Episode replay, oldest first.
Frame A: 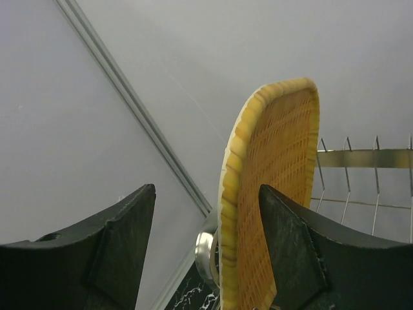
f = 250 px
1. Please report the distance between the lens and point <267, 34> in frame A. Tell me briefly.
15.0 inches.
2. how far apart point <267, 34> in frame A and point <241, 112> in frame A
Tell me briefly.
approx 11.8 inches
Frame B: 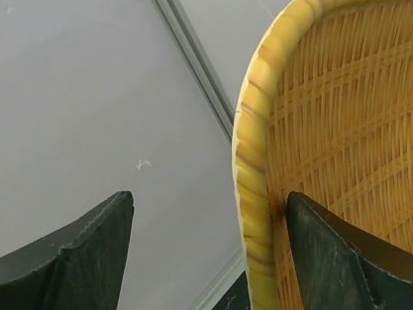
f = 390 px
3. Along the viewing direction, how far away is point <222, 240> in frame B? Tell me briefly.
Around 32.4 inches.
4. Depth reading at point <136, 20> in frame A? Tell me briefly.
That's 19.6 inches.
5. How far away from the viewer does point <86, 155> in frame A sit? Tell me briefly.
23.7 inches or so.
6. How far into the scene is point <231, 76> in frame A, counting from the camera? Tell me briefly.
About 18.5 inches from the camera.
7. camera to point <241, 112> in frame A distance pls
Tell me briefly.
Point <241, 112> in frame A sits about 5.5 inches away.
